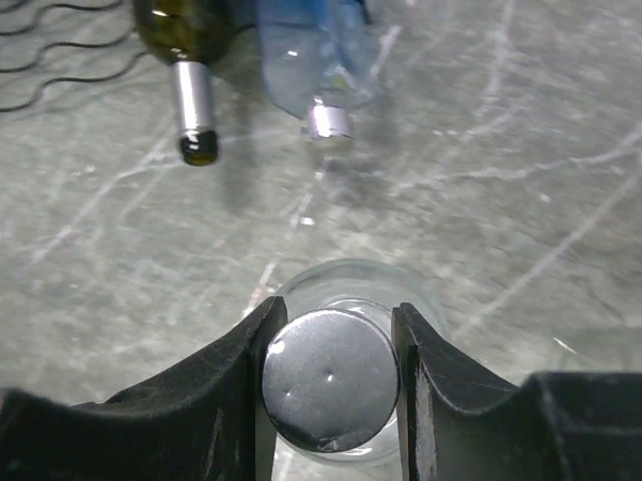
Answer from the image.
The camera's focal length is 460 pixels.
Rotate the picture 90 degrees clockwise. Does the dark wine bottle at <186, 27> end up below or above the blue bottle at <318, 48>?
above
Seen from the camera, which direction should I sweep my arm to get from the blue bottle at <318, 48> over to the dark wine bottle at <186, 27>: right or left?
left
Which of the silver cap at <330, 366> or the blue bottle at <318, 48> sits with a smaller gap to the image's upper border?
the blue bottle
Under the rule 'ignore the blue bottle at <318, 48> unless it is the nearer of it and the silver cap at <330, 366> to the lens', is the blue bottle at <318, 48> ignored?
yes
